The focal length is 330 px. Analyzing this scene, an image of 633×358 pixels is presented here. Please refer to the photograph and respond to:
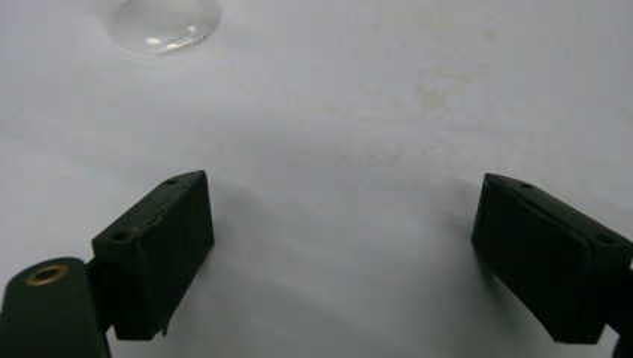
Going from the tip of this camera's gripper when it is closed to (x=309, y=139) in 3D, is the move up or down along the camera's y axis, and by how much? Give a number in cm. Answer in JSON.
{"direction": "up", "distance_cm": 2.1}

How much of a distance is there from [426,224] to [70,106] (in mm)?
138

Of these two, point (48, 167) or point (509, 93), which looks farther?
point (509, 93)

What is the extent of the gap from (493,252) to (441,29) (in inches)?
4.35

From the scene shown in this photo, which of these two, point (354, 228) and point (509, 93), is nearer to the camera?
point (354, 228)

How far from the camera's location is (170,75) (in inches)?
5.18

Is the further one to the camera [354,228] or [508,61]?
[508,61]

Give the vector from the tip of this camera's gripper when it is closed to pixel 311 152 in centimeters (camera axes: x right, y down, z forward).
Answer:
(-1.0, -1.6, 0.4)

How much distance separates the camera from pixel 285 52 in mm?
139

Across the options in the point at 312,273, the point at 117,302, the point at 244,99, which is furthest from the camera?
the point at 244,99

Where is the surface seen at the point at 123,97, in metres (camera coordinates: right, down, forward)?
(-0.075, -0.032, 0.126)

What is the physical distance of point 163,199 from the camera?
6.9 centimetres

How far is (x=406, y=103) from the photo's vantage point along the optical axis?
128mm

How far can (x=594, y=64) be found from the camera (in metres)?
0.140

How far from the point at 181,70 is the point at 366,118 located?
7.8cm

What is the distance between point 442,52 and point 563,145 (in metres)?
0.060

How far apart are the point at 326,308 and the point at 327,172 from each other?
44 mm

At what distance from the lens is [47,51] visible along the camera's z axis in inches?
5.36

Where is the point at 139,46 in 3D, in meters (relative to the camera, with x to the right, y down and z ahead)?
(-0.075, -0.056, 0.138)

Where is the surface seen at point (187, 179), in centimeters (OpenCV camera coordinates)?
(-3.1, 0.0, 7.9)

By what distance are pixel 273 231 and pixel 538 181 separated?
93 millimetres

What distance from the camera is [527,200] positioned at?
73 mm

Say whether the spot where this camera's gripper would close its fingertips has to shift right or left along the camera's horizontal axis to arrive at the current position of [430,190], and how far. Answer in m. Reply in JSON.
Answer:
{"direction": "right", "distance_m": 0.030}

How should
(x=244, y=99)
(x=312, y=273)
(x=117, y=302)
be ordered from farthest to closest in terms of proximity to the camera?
(x=244, y=99) → (x=312, y=273) → (x=117, y=302)

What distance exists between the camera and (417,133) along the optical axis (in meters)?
0.121

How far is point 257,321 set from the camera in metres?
0.091

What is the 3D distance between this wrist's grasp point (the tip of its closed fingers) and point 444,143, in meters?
0.044
